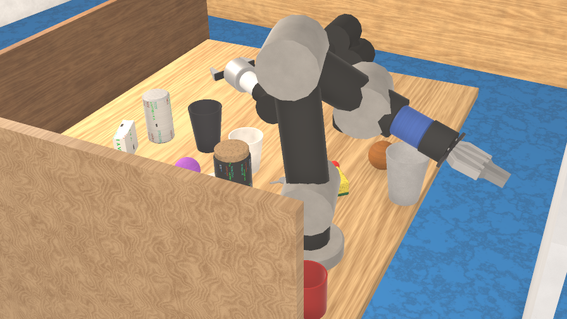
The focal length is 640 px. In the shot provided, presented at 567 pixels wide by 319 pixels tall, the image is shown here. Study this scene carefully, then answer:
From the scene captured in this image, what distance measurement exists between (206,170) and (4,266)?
0.543 m

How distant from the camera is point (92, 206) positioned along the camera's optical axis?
2.728ft

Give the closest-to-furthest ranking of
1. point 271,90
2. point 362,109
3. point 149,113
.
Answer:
1. point 271,90
2. point 362,109
3. point 149,113

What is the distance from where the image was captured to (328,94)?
1051 mm

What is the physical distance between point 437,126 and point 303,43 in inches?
11.55

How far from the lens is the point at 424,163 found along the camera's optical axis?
127.8 centimetres

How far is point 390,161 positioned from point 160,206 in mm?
639

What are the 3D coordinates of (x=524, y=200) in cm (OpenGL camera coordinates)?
(93.8, -15.9, -247.3)

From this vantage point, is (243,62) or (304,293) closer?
(304,293)

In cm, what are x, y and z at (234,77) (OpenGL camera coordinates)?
(-12.5, 20.8, -161.8)

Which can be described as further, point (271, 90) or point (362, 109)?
point (362, 109)

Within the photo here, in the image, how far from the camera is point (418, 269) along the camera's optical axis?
2155 mm

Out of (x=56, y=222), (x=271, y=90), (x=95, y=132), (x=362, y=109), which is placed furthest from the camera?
(x=95, y=132)

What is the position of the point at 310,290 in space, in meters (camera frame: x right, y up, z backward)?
(0.044, -0.212, -1.032)

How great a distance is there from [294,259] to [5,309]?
2.107ft

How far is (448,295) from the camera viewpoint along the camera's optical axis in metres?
2.050

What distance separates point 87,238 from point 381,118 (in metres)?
0.526

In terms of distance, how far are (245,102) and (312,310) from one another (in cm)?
81.8

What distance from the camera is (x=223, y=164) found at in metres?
1.244

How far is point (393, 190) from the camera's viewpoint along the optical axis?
1327mm

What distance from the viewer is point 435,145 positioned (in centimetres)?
107.4

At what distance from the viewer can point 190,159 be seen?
140.1 centimetres
